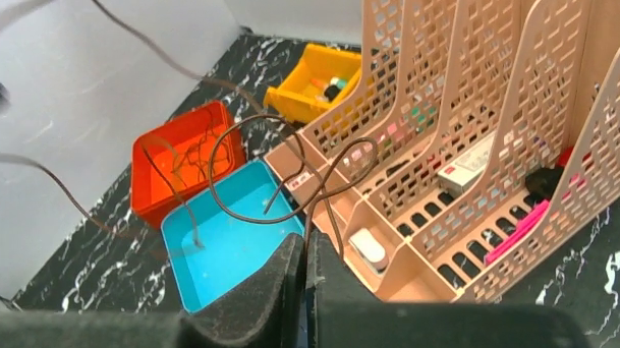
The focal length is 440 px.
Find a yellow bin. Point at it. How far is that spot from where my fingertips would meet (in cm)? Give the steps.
Where the fingertips would meet: at (304, 242), depth ≈ 14.9 cm
Yellow bin: at (325, 62), depth ≈ 76.2 cm
Ahead = object depth - fingertip depth = 76.2 - 14.9 = 61.3 cm
Right of the fingertips ≈ 0.4 cm
Down from the fingertips ≈ -23.7 cm
Distance = sqrt(ahead^2 + right^2 + down^2) = sqrt(61.3^2 + 0.4^2 + (-23.7)^2) = 65.7 cm
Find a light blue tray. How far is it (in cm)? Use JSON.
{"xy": [211, 269], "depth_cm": 65.2}
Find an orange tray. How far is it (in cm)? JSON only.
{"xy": [192, 129], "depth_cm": 82.3}
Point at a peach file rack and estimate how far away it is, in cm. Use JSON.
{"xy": [525, 32], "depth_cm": 37.3}
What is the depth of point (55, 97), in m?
0.763
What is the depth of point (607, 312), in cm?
45.7
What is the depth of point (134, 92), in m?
0.878
